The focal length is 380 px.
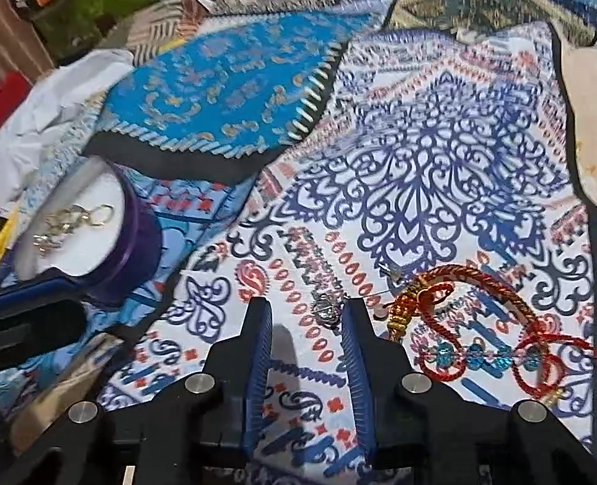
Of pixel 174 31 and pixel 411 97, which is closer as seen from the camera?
pixel 411 97

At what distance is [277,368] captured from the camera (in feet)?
0.420

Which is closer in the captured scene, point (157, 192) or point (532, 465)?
point (532, 465)

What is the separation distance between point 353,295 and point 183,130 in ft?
0.707

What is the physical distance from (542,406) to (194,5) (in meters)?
1.103

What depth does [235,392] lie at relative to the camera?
0.260ft

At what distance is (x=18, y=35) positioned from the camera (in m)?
1.202

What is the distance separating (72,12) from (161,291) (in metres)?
1.616

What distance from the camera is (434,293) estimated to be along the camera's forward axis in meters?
0.127

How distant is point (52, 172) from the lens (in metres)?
0.333

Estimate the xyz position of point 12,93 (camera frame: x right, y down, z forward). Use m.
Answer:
(-0.919, -0.456, 0.901)

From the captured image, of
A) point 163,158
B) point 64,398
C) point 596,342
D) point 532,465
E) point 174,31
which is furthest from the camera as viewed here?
point 174,31

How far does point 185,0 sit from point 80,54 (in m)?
0.819

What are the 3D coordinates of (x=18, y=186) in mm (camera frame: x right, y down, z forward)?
(-554, -100, 606)

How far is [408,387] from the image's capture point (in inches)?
3.05

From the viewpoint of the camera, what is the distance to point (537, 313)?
11.3 cm

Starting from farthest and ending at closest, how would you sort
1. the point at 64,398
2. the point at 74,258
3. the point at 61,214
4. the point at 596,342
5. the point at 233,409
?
the point at 61,214, the point at 74,258, the point at 64,398, the point at 596,342, the point at 233,409

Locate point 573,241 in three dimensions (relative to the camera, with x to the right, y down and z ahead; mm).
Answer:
(107, 1, 121)

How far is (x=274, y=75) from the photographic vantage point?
289 millimetres

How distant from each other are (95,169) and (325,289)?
19.3cm

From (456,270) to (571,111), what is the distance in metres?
0.130

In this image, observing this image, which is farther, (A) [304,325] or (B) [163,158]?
(B) [163,158]

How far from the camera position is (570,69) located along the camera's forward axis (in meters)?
0.181
